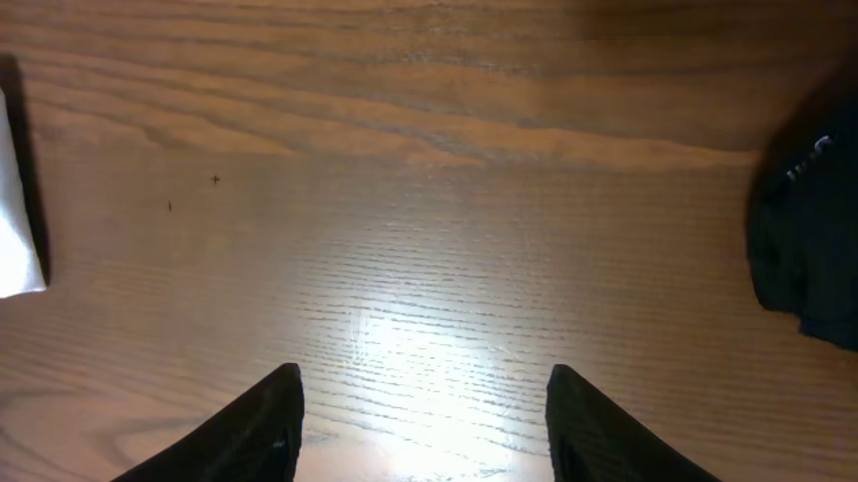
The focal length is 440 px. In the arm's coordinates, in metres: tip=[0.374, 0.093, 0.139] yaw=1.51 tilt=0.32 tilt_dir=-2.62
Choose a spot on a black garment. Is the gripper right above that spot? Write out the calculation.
Black garment: pixel (802, 214)
Spot straight below the gripper: (475, 260)
Offset right in the image ≈ 0.132 m
Offset up in the image ≈ 0.032 m
Image right, in the arm's axes = (cos(yaw), sin(yaw)) = (cos(1.51), sin(1.51)) = (0.061, 0.998)
Image up, in the arm's axes = (-sin(yaw), cos(yaw)) = (-0.998, 0.061)
Move = offset right × image right + offset up × image up = 0.132 × (0.061, 0.998) + 0.032 × (-0.998, 0.061) = (-0.024, 0.134) m
Target = tip + move = (0.374, 0.093) + (-0.024, 0.134) = (0.350, 0.227) m
Length of the move = √((-0.024)² + 0.134²) = 0.136 m
Lined up (within 0.02 m)? 0.136 ≥ 0.02, so no
